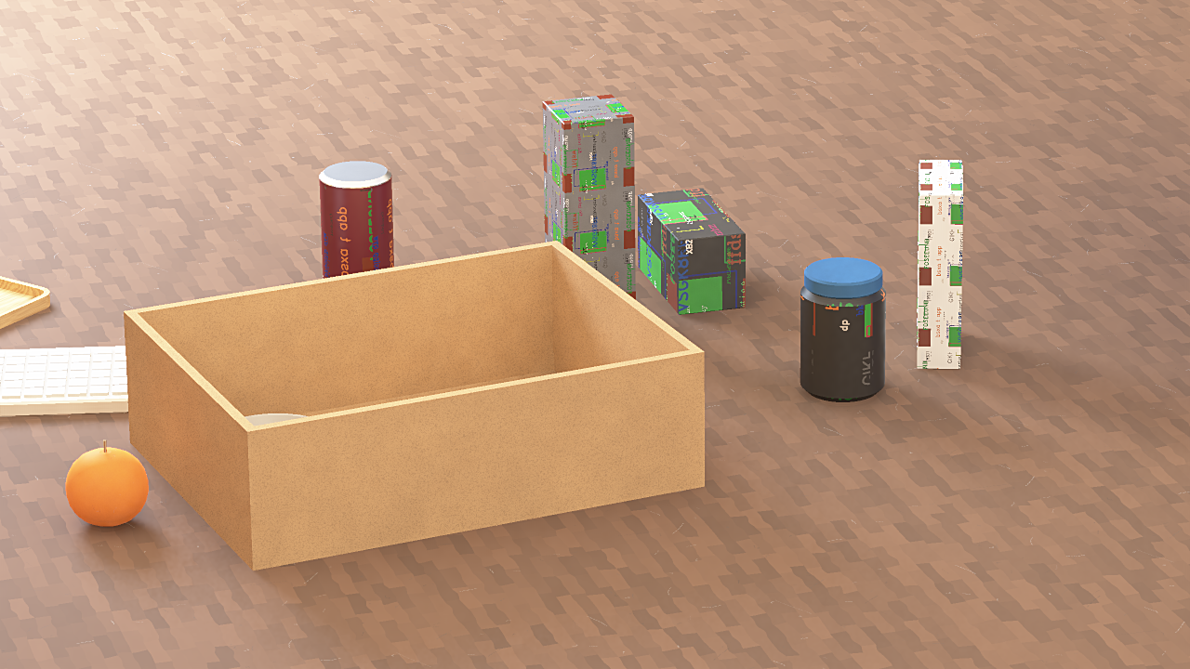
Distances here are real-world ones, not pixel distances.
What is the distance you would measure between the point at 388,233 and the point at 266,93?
64.5 cm

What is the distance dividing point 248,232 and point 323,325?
18.95 inches

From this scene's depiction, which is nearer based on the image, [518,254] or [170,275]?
[518,254]

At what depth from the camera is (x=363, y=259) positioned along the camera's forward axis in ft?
14.277

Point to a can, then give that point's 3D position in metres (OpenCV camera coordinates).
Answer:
(356,218), at (-0.217, -0.105, 4.337)

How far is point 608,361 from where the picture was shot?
4094mm

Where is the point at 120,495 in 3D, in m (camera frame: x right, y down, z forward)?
(-0.385, 0.131, 3.871)

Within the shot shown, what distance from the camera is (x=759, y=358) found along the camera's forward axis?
4.242m

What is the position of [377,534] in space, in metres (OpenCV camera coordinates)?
(-0.175, 0.162, 3.854)

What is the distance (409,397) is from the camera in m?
4.155

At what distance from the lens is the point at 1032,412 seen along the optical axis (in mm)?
4115

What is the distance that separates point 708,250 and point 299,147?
62.9 centimetres

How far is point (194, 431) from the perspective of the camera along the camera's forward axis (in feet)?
12.795

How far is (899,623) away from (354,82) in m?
1.463

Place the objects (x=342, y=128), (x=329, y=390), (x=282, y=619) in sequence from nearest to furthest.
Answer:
(x=282, y=619)
(x=329, y=390)
(x=342, y=128)

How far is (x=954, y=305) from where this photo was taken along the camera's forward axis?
13.741 ft

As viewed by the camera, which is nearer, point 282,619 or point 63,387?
point 282,619

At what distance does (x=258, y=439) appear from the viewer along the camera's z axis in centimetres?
378.0
